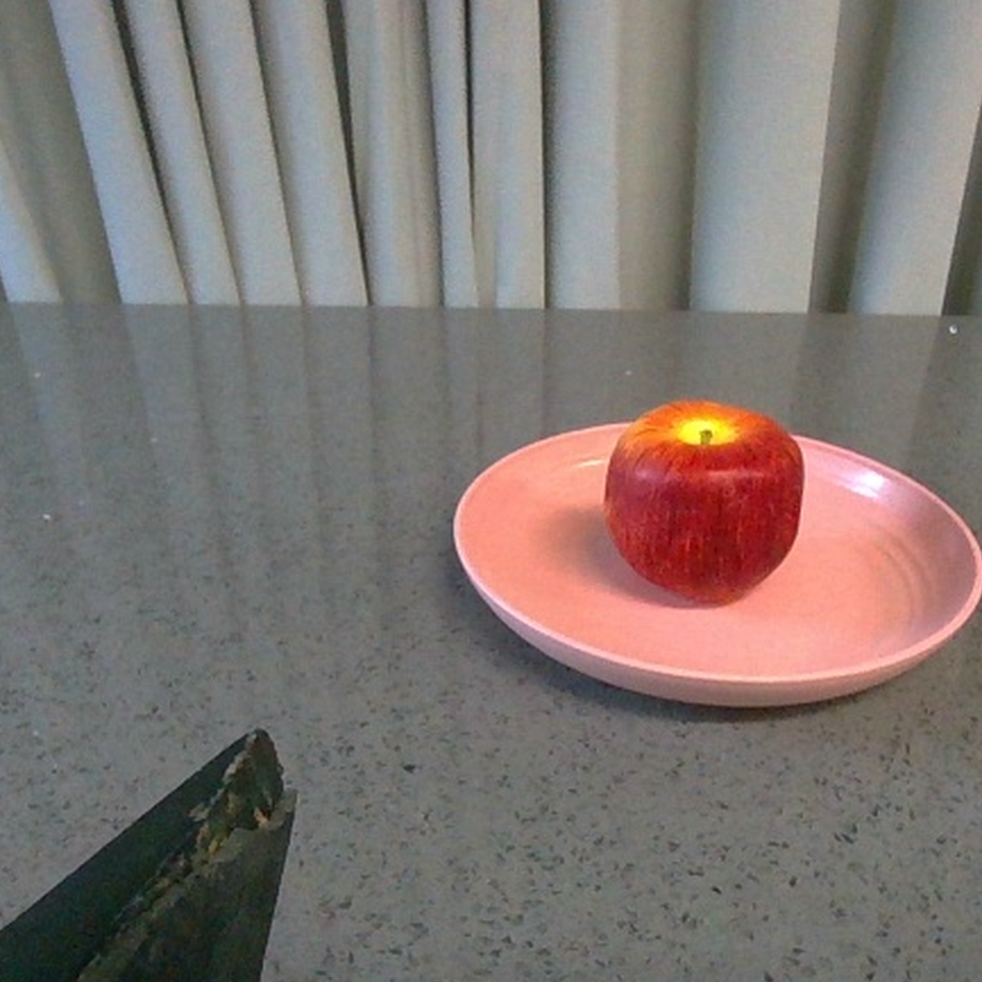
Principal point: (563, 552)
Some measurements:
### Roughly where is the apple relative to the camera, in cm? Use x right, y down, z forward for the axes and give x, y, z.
4.6, -2.5, 29.9

